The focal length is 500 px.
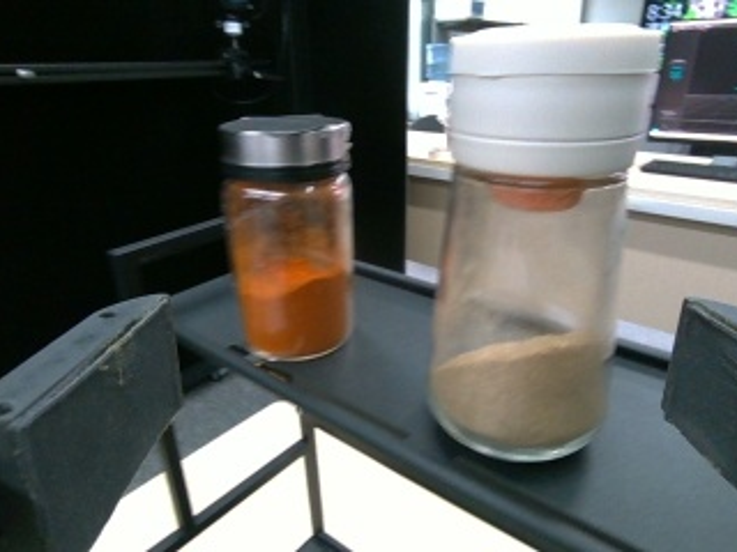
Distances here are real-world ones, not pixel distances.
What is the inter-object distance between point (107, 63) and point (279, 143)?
1205 millimetres

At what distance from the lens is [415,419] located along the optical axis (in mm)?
202

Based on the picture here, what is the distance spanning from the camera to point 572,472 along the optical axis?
0.181 m

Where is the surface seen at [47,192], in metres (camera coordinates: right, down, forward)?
(-0.744, -0.195, 1.160)

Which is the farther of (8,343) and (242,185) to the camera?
(8,343)

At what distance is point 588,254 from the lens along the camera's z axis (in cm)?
16.1

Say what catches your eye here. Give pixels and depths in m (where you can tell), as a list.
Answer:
- orange jar (286,235): 0.223 m
- white-capped jar (542,242)

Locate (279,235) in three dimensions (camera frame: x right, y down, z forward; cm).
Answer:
(-3.9, -1.8, 22.2)

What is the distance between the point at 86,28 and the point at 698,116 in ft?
5.983

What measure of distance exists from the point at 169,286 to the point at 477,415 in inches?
56.43

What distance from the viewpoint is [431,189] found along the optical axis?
5.952 ft

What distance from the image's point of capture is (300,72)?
120.3 cm

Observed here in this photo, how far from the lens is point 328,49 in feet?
3.905

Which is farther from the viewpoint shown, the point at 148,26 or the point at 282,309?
the point at 148,26

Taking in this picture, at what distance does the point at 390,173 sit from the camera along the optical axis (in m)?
1.375

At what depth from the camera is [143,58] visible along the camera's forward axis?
4.085 ft

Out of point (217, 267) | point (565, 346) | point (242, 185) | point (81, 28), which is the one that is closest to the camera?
point (565, 346)

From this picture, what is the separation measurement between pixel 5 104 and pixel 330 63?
2.323 feet
